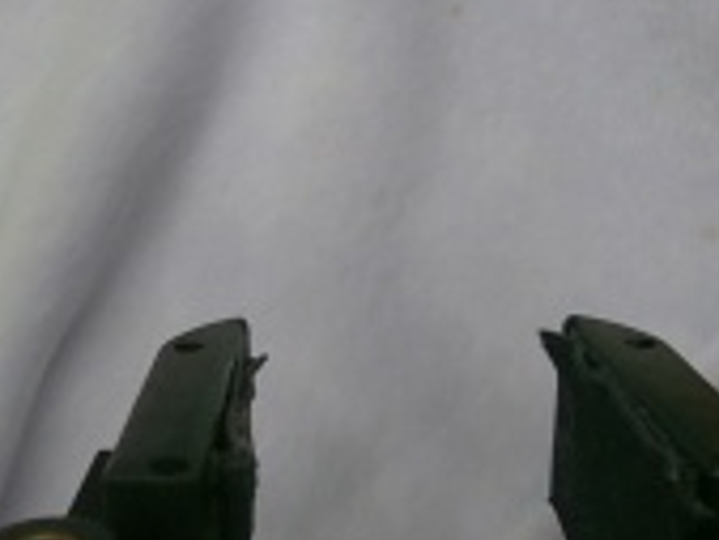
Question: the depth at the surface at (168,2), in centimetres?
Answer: About 20.3 cm.

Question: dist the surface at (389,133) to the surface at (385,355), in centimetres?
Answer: roughly 4.9 cm

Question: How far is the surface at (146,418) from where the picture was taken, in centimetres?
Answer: Roughly 8.1 cm from the viewpoint.

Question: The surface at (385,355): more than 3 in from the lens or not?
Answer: yes

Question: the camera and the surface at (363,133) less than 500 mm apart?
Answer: yes

